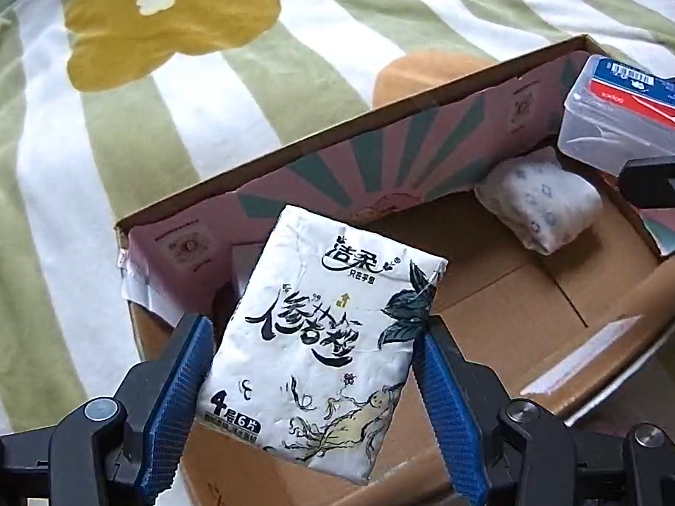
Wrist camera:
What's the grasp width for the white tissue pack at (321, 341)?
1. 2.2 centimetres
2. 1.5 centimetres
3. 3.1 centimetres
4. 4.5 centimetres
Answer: 4
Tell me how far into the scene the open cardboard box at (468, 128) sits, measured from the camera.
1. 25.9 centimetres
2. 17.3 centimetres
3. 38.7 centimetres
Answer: 1
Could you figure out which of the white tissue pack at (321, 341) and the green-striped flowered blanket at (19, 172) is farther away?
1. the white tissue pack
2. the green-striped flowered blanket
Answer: 2
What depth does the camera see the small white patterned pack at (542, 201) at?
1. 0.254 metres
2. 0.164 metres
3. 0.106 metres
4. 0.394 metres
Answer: 1
